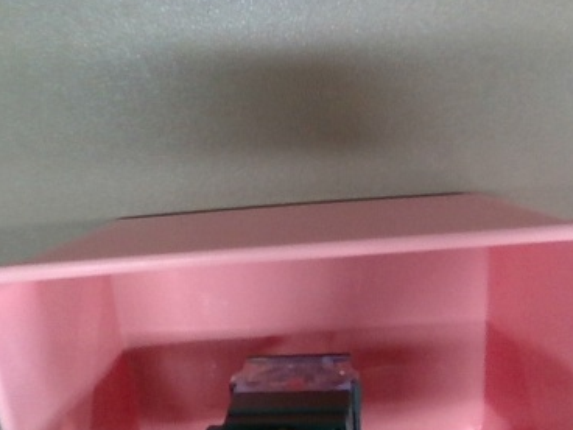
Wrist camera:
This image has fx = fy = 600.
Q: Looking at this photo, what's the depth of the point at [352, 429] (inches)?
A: About 6.1 inches.
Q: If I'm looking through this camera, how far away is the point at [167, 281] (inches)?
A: 8.0 inches.
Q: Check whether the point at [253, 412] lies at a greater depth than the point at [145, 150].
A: no
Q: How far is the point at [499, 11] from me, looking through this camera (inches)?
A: Roughly 7.4 inches from the viewpoint.
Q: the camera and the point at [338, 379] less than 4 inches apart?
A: no
